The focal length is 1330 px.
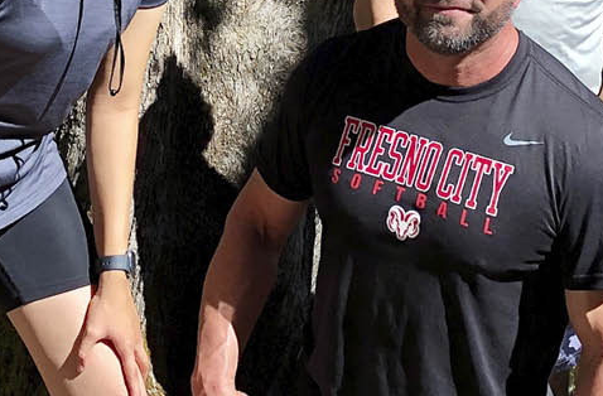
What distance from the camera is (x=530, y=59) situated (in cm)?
280

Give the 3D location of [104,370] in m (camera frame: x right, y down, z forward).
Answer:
(-0.47, 0.41, 3.18)

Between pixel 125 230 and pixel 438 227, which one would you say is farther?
pixel 125 230

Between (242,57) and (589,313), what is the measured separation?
2040mm

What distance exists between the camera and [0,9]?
277 centimetres

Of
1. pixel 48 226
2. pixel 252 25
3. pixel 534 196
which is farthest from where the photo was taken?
pixel 252 25

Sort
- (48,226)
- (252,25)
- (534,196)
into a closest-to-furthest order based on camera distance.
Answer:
(534,196) < (48,226) < (252,25)

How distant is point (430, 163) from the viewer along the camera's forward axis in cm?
272

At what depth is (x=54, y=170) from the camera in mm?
3251

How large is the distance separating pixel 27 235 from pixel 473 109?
113 centimetres

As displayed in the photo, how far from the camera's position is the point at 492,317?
9.03 ft

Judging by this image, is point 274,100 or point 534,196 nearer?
point 534,196

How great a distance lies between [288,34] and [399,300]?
187 cm

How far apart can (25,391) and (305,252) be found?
43.3 inches

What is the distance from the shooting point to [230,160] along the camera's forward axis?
451 cm

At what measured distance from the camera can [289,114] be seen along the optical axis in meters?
2.95

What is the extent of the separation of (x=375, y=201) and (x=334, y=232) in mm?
135

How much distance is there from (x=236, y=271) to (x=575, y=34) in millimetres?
1161

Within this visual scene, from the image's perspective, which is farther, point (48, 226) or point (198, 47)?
point (198, 47)

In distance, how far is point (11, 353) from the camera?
4.71m

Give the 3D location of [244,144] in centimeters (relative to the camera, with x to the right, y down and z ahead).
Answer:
(-20, -18, 450)

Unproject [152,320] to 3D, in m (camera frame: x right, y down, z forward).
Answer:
(-0.50, 0.41, 4.46)

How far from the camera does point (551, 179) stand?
2678 mm
